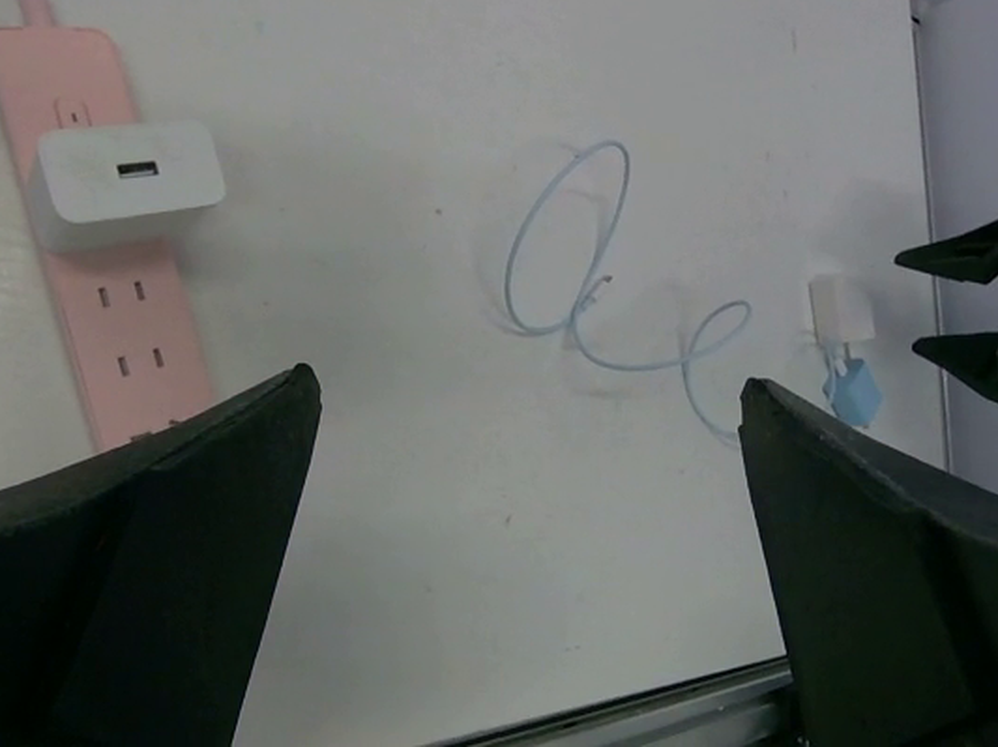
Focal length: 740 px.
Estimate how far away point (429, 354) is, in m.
0.40
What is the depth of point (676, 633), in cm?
48.8
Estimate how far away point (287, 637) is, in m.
0.34
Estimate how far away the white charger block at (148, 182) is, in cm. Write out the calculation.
True span ~ 6.7 cm
Opposite edges: (26, 194), (222, 175)
Apparent span = sqrt((222 - 26)**2 + (194 - 175)**2) = 197 px
Distance from the camera = focal length * true span / apparent span = 740 * 6.7 / 197 = 25.2 cm
